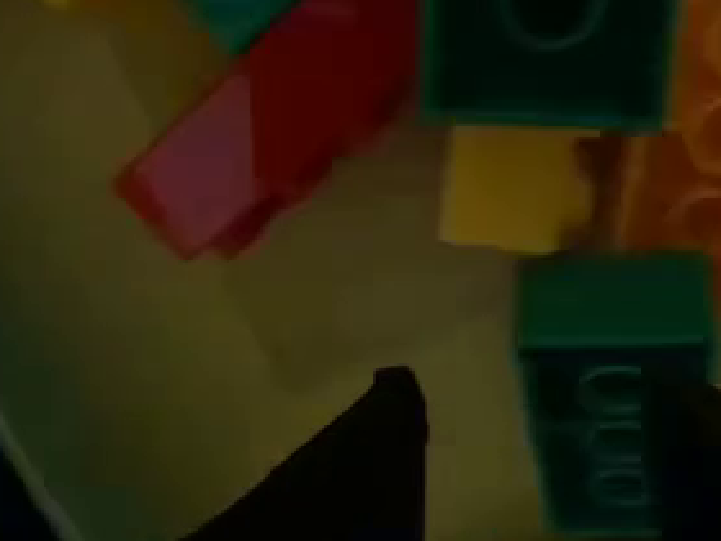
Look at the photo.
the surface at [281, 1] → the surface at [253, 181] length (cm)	3
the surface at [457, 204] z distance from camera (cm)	13
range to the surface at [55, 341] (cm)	17
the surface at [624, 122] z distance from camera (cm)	10
